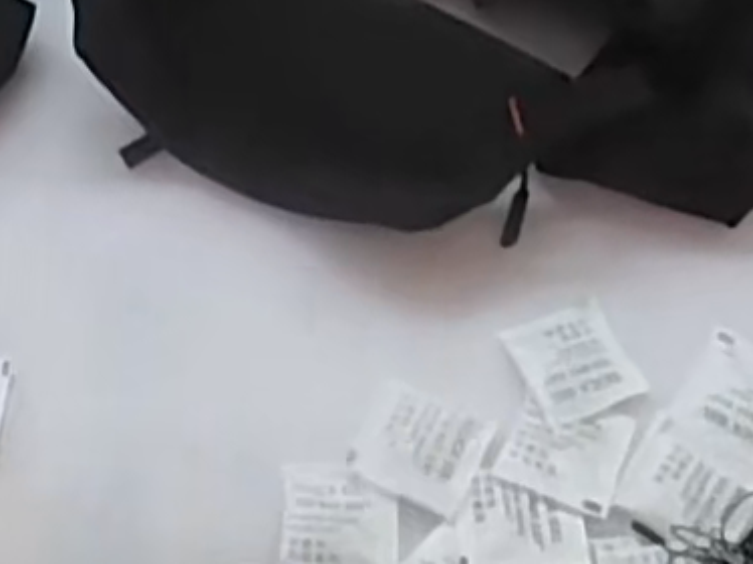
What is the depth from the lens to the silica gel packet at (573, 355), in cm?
45.5
